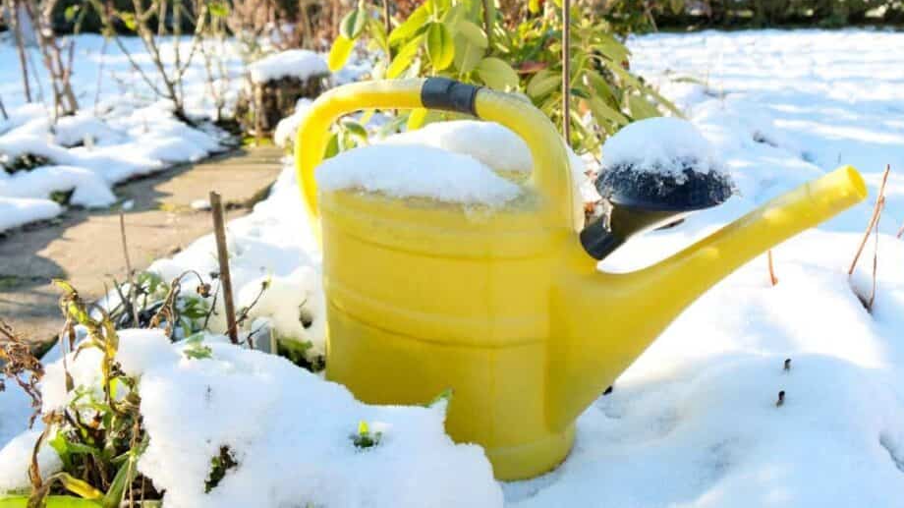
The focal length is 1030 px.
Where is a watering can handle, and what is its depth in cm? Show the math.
Pixel: (451, 101)
Endpoints: (308, 115), (563, 145)
Size in pixels = sqrt((563 - 308)^2 + (145 - 115)^2) = 257 px
Actual size ≈ 27.0 cm
Depth = focal length * actual size / size in pixels = 1030 * 27.0 / 257 = 108.2 cm
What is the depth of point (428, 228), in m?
1.03
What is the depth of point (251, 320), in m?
1.30
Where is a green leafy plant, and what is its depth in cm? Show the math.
Pixel: (501, 40)
Endpoints: (360, 4), (673, 107)
Size in pixels = sqrt((673 - 360)^2 + (107 - 4)^2) = 330 px
Actual size ≈ 61.2 cm
Depth = focal length * actual size / size in pixels = 1030 * 61.2 / 330 = 191.0 cm
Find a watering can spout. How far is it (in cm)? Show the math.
Pixel: (671, 287)
Endpoints: (556, 368), (852, 169)
Size in pixels = sqrt((852 - 556)^2 + (368 - 169)^2) = 357 px
Actual size ≈ 36.5 cm
Depth = focal length * actual size / size in pixels = 1030 * 36.5 / 357 = 105.3 cm
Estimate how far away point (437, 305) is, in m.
1.05
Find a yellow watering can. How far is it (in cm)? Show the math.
Pixel: (509, 279)
Endpoints: (324, 279), (864, 195)
Size in pixels = sqrt((864 - 324)^2 + (279 - 195)^2) = 546 px
Actual size ≈ 56.2 cm
Depth = focal length * actual size / size in pixels = 1030 * 56.2 / 546 = 106.0 cm
